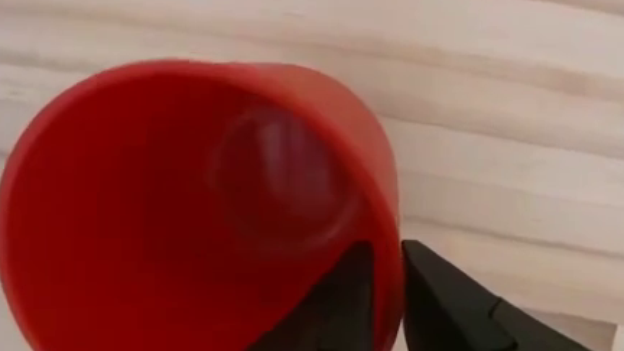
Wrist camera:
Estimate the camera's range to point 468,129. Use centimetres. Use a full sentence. From the lens, point 468,129 is about 17.3cm away.
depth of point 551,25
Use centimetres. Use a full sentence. From where the picture was taken, point 551,25 is about 16.4cm away.
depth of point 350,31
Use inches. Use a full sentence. The camera is separated from point 350,31 by 6.9in.
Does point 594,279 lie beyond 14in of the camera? No
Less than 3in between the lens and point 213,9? No
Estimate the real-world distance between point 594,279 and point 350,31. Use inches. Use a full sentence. Measured in 3D, the distance from point 594,279 to point 350,31 is 5.3in.
